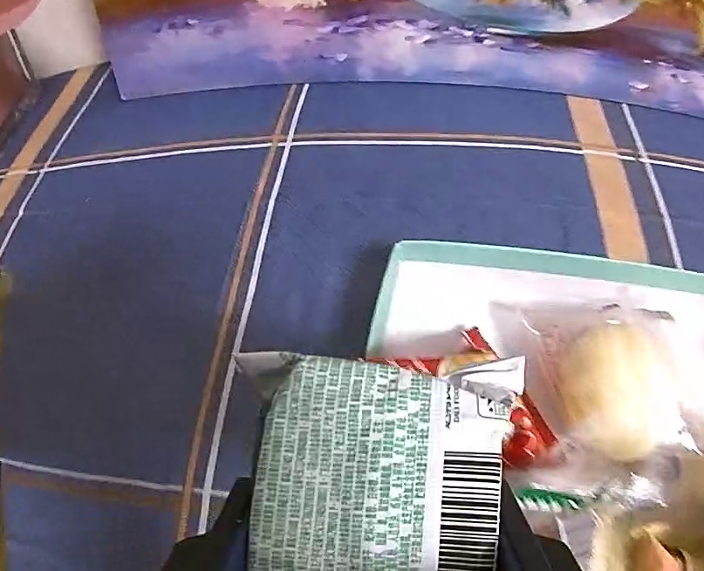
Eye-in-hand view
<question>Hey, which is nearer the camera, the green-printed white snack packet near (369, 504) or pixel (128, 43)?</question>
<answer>green-printed white snack packet near (369, 504)</answer>
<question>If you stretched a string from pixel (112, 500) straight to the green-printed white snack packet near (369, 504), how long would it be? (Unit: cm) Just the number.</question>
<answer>18.1</answer>
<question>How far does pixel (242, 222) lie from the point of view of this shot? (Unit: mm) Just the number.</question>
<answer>308</answer>
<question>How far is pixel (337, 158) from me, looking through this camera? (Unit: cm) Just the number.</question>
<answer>33.2</answer>
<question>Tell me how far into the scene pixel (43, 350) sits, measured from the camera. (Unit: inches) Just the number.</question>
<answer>10.7</answer>
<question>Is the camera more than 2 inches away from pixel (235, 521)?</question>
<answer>yes</answer>
